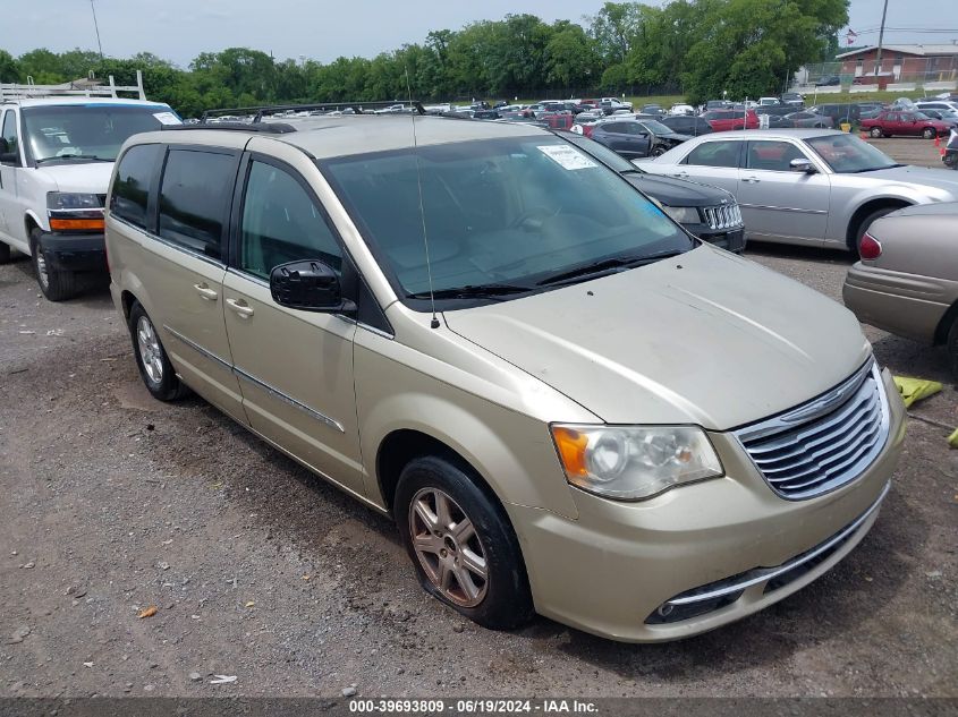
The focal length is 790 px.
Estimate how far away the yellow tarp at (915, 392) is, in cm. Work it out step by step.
Edges: (895, 385), (943, 385)
Actual size ≈ 28.5 cm
Size in the image = 943 − 895 = 48 px
Depth = focal length × actual size / size in the image = 790 × 28.5 / 48 = 469.1 cm
